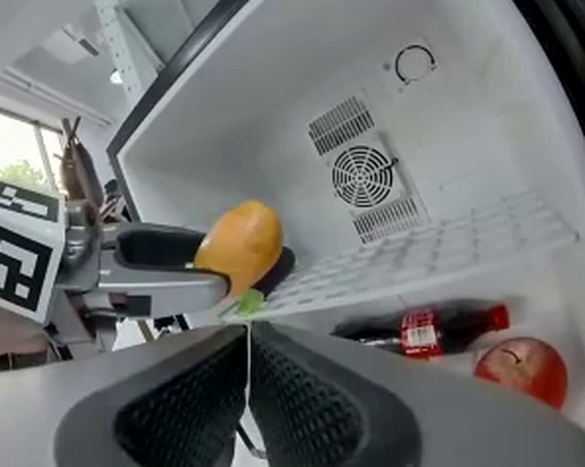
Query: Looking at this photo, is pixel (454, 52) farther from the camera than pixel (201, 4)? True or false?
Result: false
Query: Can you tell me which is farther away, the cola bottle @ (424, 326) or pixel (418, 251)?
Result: the cola bottle @ (424, 326)
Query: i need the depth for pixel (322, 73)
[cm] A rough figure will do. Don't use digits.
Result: thirty-four centimetres
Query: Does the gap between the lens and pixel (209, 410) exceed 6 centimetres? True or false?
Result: true
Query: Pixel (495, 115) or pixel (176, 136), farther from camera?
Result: pixel (176, 136)
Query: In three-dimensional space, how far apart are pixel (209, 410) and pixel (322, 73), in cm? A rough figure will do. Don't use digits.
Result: thirty-six centimetres
